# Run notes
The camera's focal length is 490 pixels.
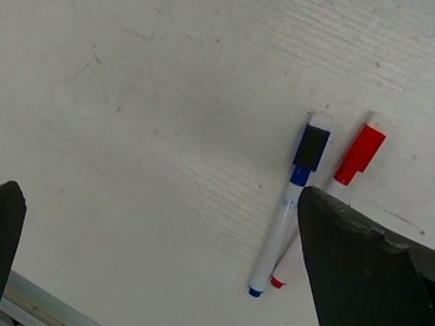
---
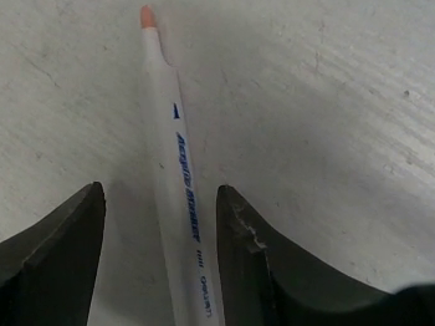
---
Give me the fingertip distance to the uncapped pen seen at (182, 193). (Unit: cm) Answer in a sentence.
From the fingertips, the distance to the uncapped pen seen at (182, 193) comes to 0.8cm.
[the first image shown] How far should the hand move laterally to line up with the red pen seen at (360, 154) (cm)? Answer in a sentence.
Seen from the wrist camera, the red pen seen at (360, 154) is offset from the fingertips by 10.1cm to the right.
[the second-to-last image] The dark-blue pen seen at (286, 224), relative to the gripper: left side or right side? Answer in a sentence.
Relative to the end effector, the dark-blue pen seen at (286, 224) falls on the right.
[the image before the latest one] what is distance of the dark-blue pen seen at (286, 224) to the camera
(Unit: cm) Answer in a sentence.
The distance from the camera to the dark-blue pen seen at (286, 224) is 27.7cm.
